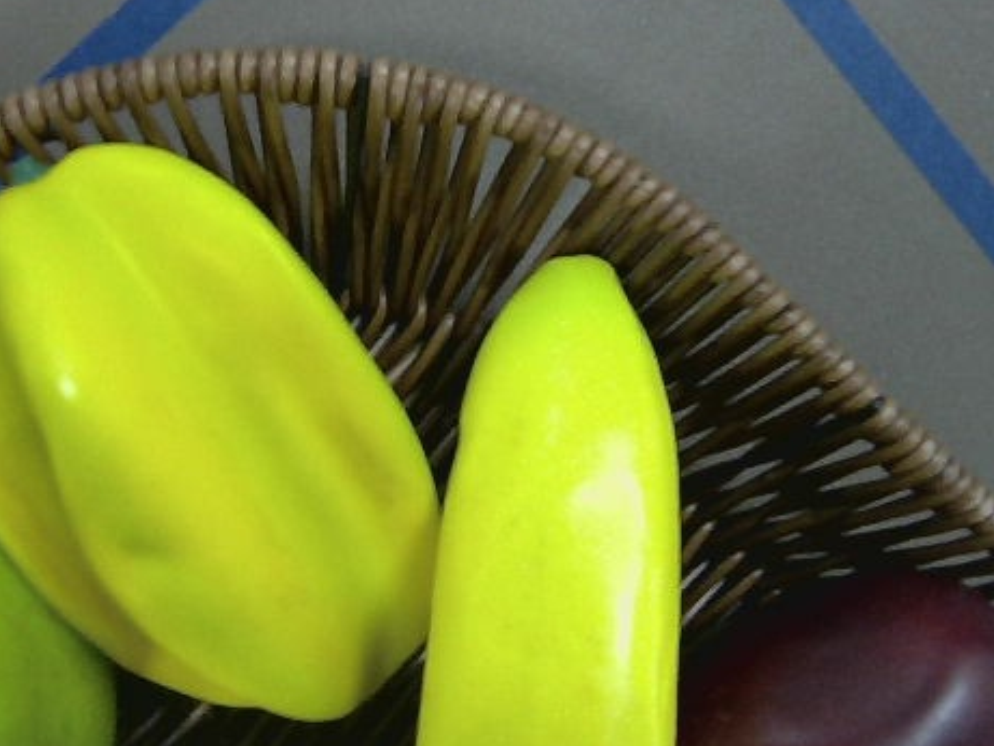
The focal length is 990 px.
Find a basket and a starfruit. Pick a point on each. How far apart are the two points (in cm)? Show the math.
Basket: at (417, 184), depth ≈ 18.3 cm
Starfruit: at (154, 404), depth ≈ 13.5 cm
Gap in the image plane ≈ 5.2 cm
Depth gap = 18.3 - 13.5 = 4.8 cm
Total distance = sqrt(gap in the image plane^2 + depth gap^2) = sqrt(5.2^2 + 4.8^2) = 7.1 cm
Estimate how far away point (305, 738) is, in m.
0.199
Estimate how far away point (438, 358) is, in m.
0.198
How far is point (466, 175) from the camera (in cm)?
18.0
